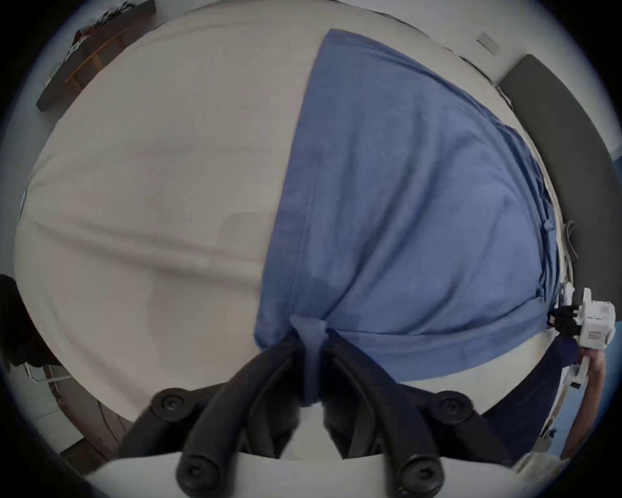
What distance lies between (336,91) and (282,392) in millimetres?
195

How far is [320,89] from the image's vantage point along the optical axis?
11.3cm

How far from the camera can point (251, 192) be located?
110 mm

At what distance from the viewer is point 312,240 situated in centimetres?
10.5

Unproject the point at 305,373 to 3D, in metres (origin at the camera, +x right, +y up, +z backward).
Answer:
(-0.003, -0.068, -0.088)

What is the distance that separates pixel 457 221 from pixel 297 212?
0.119 meters

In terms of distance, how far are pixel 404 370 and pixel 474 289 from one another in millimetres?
87

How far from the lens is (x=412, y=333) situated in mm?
115

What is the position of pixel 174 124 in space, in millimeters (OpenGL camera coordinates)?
(-115, 105, -108)

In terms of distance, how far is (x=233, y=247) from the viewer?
105 millimetres

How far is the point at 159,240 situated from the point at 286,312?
9.6 cm

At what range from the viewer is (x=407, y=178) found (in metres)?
0.111

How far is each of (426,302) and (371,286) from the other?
4.8cm

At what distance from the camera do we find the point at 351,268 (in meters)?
0.108

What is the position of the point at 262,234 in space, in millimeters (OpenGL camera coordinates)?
(-29, 8, -107)

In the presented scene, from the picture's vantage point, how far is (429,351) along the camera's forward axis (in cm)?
11.6

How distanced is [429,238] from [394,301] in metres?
0.049

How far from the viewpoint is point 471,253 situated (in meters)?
0.114
